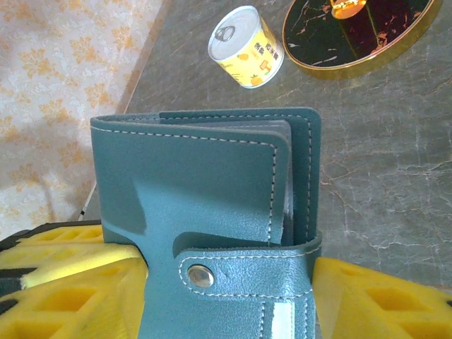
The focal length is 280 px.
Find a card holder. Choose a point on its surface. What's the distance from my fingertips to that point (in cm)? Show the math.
Where the fingertips would meet: pixel (229, 271), depth ≈ 9.3 cm
Card holder: pixel (212, 190), depth ≈ 8.6 cm
Ahead = object depth - fingertip depth = 8.6 - 9.3 = -0.7 cm
Right of the fingertips ≈ -0.5 cm
Down from the fingertips ≈ -2.8 cm
Distance = √(ahead² + right² + down²) = √((-0.7)² + (-0.5)² + (-2.8)²) = 2.9 cm
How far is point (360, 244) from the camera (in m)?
0.230
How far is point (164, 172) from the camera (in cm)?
9.0
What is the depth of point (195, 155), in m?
0.085
